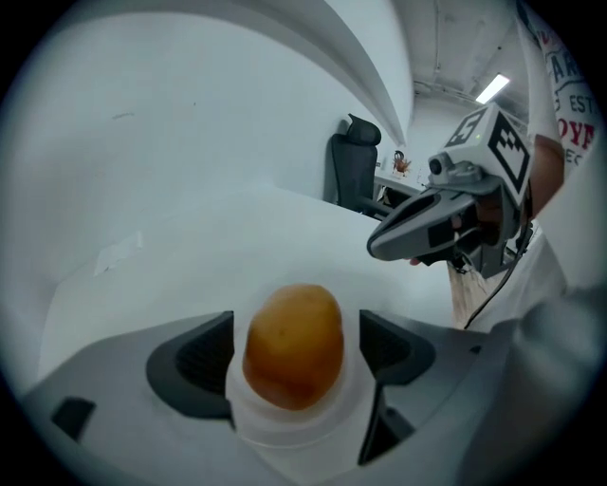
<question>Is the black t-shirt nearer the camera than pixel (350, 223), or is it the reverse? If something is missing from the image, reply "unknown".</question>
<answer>unknown</answer>
